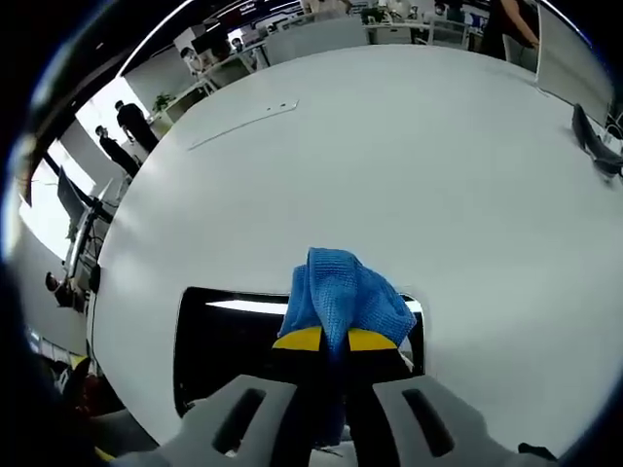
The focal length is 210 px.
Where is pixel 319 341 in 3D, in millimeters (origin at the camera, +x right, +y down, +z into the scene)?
(-1, 49, 88)

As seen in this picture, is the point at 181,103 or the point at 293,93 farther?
the point at 181,103

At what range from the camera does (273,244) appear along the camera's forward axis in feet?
0.60

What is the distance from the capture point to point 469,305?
4.42 inches

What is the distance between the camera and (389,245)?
0.499 ft

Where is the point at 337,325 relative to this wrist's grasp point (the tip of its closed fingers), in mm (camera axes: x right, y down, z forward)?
(-3, -11, -32)

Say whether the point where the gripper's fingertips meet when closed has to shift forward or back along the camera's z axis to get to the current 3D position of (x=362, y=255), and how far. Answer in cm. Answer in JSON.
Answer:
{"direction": "forward", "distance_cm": 2.6}

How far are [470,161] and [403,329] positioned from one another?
0.19 m

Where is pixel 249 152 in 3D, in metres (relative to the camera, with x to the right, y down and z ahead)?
(-0.109, -0.128, 0.278)

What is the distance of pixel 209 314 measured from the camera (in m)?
0.16

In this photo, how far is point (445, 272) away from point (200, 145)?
50.4cm

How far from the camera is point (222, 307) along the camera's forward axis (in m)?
0.16

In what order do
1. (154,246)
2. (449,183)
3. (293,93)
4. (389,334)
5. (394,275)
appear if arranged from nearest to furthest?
(389,334), (394,275), (449,183), (154,246), (293,93)

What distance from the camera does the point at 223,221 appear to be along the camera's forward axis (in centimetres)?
21.8

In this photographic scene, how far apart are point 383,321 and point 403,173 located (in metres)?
0.14

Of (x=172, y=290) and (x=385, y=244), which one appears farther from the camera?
(x=172, y=290)

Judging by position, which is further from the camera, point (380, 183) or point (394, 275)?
point (380, 183)

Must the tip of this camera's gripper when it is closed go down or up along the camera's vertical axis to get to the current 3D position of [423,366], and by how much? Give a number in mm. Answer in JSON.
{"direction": "down", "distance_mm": 27}

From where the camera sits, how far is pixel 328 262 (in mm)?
114

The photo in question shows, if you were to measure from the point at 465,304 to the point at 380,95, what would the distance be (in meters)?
0.33

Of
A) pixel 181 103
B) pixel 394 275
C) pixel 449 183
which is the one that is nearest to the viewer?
pixel 394 275

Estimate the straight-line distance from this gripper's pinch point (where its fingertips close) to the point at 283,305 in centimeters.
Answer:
4.4

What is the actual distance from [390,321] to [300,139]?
9.65 inches

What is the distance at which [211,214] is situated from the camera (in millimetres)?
232

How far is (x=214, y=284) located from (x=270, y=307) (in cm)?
7.1

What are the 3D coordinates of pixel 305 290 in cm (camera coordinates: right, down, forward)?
(-0.9, 3.1, 11.3)

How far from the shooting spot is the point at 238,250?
19.0cm
